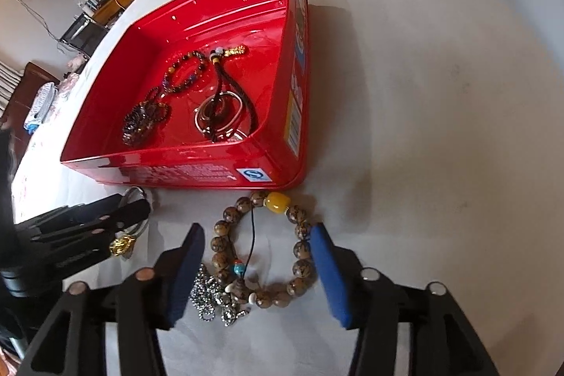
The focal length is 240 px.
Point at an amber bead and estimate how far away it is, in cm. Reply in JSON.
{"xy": [276, 202], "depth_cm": 14.9}
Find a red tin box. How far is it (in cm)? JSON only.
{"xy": [256, 6], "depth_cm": 24.4}
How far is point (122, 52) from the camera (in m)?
0.268
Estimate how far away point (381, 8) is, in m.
0.191
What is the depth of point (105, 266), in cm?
19.9
